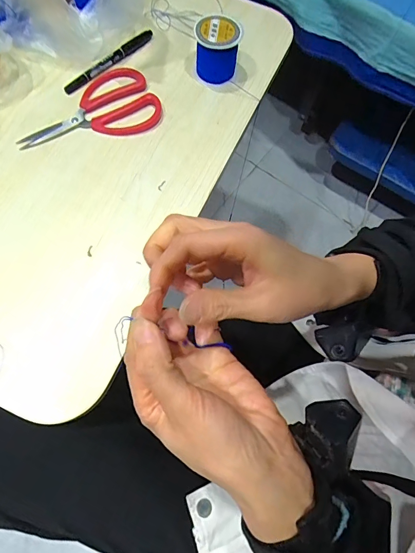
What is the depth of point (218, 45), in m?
0.418
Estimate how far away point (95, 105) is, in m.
0.428
